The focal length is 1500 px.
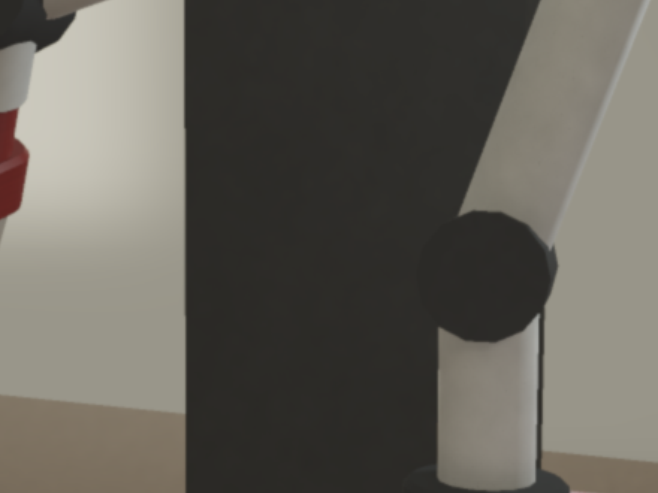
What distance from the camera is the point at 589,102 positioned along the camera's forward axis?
35.52 inches

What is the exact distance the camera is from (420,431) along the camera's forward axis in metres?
1.97

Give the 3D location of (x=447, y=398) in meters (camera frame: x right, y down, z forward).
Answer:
(0.073, 0.094, 0.936)

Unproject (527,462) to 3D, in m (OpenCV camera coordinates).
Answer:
(0.122, 0.133, 0.935)

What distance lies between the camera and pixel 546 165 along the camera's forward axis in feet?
2.97

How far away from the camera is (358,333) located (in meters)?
1.99

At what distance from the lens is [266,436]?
205.7cm

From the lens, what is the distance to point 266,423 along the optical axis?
2056 millimetres

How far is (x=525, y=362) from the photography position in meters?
0.93

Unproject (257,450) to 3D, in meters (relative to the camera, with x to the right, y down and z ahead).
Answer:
(-0.098, 0.282, 2.064)

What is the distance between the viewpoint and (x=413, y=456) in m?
1.97

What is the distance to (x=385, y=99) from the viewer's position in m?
1.95
